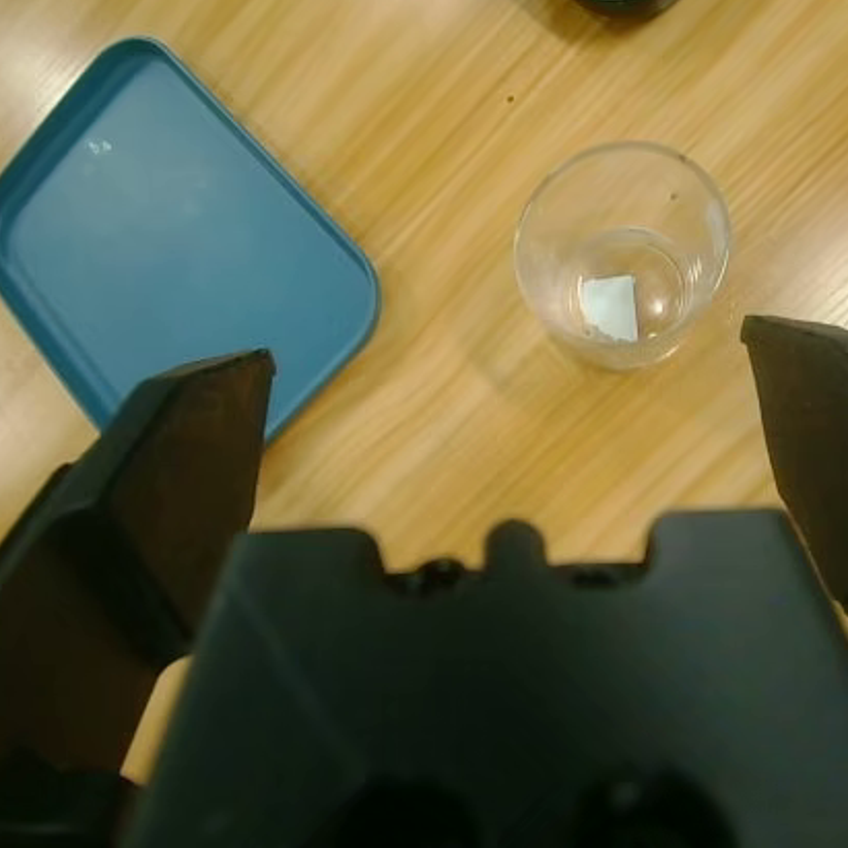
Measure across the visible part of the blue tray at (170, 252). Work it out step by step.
True size ≈ 17.3 cm
Edge pixels: (56, 370), (273, 162)
Size in the image = √((273 - 56)² + (370 - 162)²) = 301 px
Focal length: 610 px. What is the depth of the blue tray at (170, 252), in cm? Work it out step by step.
Distance from the camera = focal length × true size / size in the image = 610 × 17.3 / 301 = 35.1 cm
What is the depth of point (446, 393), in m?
0.304
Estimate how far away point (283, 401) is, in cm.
32.2
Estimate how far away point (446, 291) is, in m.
0.307
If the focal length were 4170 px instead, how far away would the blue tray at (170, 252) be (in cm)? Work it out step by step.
Distance from the camera = focal length × true size / size in the image = 4170 × 17.3 / 301 = 239.7 cm
